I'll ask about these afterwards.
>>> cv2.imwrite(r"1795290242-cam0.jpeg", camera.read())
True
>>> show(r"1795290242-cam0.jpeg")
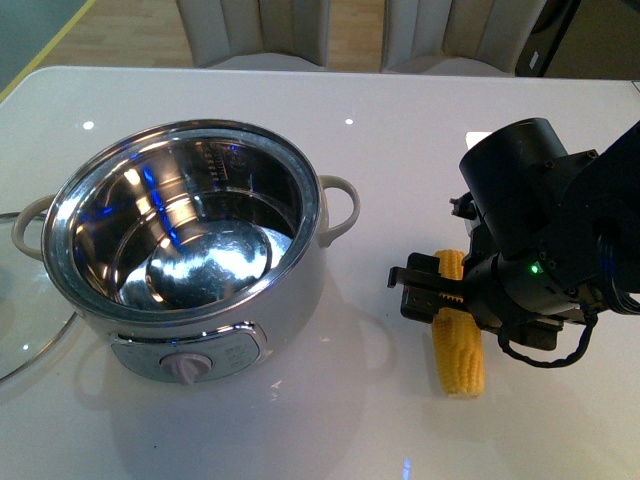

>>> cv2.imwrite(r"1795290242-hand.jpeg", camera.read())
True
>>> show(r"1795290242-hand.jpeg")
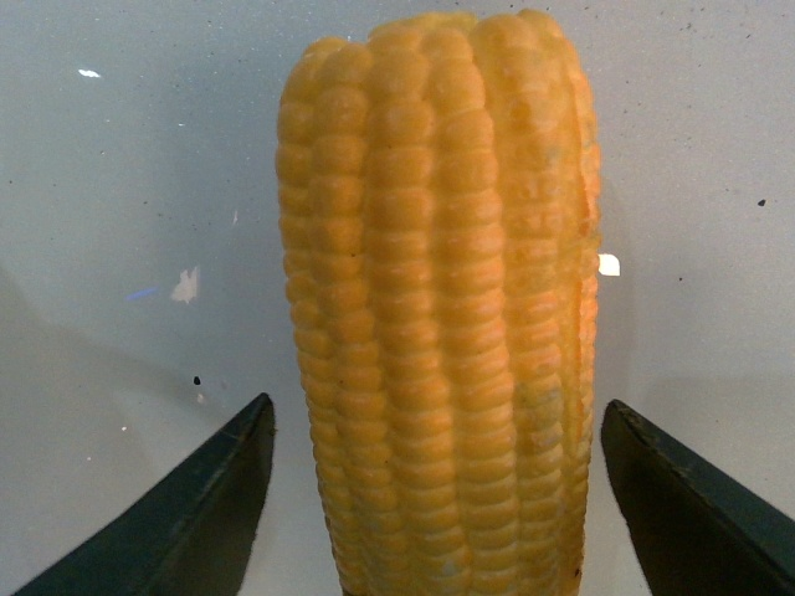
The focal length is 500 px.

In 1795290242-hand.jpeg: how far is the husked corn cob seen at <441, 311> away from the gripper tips 1.6 in
